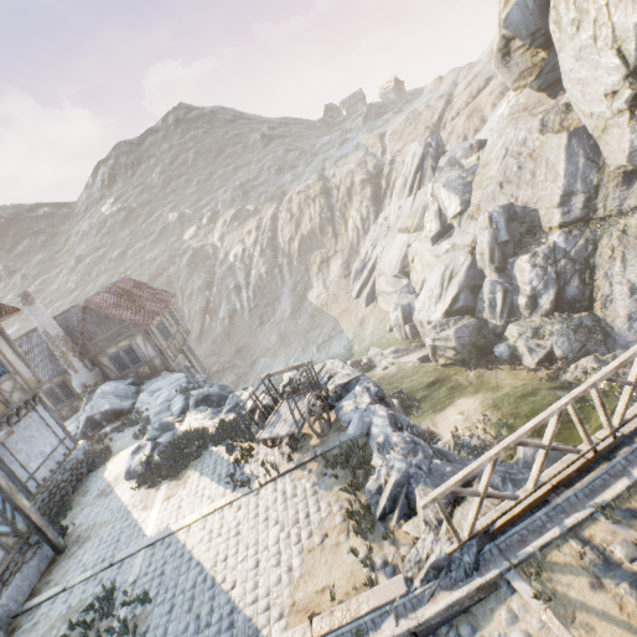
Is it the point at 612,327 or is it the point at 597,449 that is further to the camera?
the point at 612,327

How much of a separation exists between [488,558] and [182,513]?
310 inches

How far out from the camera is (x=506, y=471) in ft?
50.2

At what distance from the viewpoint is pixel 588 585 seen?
5339 millimetres

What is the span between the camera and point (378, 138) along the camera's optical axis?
2475 inches

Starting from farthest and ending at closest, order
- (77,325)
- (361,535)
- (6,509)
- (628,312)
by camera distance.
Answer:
(77,325) → (628,312) → (6,509) → (361,535)

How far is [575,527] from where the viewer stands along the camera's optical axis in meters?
5.97

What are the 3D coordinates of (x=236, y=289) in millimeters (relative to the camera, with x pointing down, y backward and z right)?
(-4038, -52641, -11219)

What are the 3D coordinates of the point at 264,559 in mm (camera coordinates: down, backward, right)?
(4803, -8156, -1109)

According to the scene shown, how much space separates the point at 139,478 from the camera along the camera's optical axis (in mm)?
13067

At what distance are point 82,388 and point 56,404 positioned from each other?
342 cm

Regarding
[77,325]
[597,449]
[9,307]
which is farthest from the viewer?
[77,325]

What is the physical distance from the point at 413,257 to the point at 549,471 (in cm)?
2990

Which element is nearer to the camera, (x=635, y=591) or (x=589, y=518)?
(x=635, y=591)

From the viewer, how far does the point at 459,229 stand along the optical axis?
1165 inches

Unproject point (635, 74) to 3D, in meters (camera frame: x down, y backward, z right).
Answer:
(-10.09, -16.68, 12.99)

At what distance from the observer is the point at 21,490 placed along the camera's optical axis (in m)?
13.5

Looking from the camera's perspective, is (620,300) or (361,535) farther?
(620,300)

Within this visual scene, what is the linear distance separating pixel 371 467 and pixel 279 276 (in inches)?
1745

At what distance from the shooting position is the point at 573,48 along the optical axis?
19.5 m

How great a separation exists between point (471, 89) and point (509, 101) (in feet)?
86.1

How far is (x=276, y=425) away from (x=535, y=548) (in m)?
6.25

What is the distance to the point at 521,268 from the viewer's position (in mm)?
24112
